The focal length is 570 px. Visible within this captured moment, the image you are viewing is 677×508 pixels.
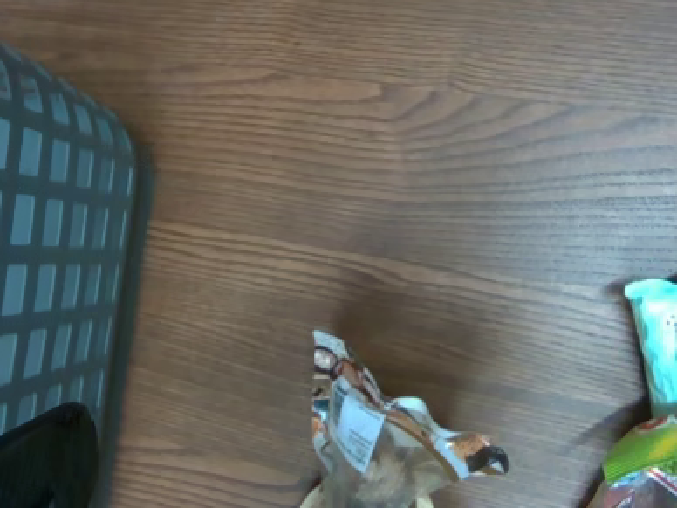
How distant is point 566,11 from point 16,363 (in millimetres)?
394

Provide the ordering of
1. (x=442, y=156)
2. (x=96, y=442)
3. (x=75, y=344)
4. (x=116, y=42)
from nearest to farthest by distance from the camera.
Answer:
(x=96, y=442), (x=75, y=344), (x=442, y=156), (x=116, y=42)

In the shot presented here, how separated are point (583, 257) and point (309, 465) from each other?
236mm

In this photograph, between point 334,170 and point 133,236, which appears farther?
point 133,236

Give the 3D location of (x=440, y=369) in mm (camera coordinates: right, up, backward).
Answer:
(70, -78, -382)

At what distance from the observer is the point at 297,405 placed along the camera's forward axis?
16.10 inches

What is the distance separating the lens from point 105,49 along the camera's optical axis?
1.499ft

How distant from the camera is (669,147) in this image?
0.347 meters

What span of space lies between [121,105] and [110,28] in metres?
0.063

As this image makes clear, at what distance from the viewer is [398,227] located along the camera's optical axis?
392 mm

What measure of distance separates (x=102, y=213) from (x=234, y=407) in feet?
0.539

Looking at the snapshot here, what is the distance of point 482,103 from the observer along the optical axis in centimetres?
37.9

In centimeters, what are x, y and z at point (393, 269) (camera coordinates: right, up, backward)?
(3.9, -1.1, -39.2)

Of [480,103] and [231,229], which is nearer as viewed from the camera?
[480,103]

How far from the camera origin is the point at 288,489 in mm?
409

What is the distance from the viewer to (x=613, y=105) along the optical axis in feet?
1.170

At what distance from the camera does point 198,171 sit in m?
0.433

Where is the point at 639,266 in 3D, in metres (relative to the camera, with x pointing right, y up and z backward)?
(0.194, -0.008, -0.350)

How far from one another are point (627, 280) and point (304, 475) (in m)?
0.257

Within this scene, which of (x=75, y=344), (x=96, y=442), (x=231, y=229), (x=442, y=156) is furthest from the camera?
(x=231, y=229)

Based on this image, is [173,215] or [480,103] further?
[173,215]

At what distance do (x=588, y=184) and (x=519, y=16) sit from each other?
0.125m

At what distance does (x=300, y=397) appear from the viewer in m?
0.408
